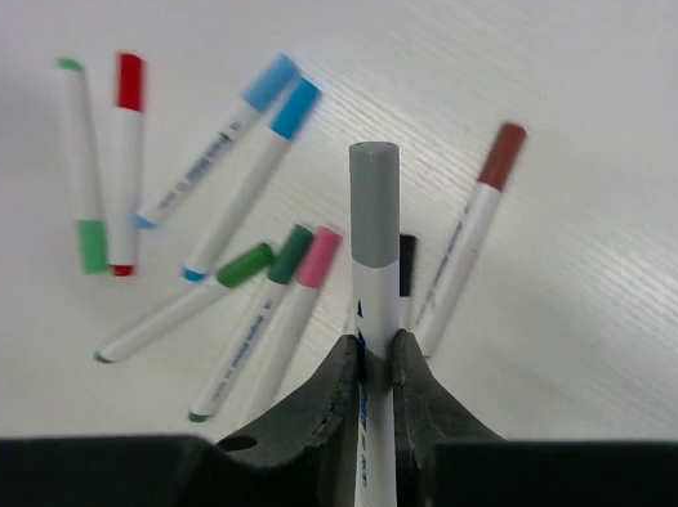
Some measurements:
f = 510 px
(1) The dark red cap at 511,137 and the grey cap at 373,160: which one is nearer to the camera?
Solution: grey cap
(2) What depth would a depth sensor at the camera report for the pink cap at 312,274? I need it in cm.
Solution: 25.5
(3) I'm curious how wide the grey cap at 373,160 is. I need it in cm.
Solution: 1.1
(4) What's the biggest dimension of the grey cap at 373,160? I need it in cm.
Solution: 2.9
